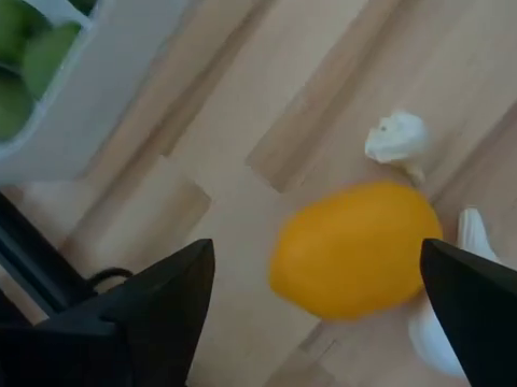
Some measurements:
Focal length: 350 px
Prompt: What's the sideways correction so the jaws line up with the garlic bulb at pixel (396, 145)? A rough figure will do. Write numbers in words.
Response: Right by four centimetres.

Prompt: From the wrist camera view, how far is the yellow fruit at pixel (346, 273) from the fingertips? A rough figure will do. Write numbers in words.
Response: Four centimetres.

Prompt: Is the garlic bulb at pixel (396, 145) still farther away than 2.6 centimetres along the line the tool tip is pointing? Answer yes or no.
Response: Yes.

